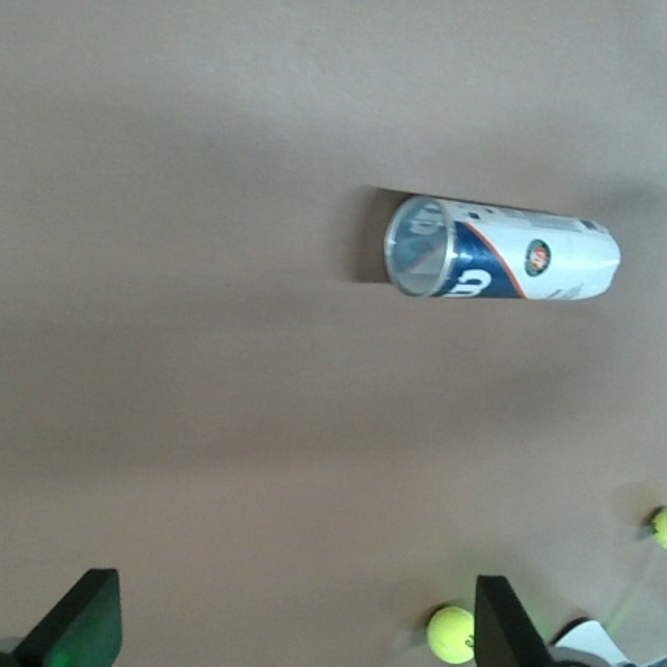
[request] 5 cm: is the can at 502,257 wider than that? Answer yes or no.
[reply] Yes.
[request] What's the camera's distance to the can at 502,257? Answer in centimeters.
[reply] The can at 502,257 sits about 45.6 cm away.
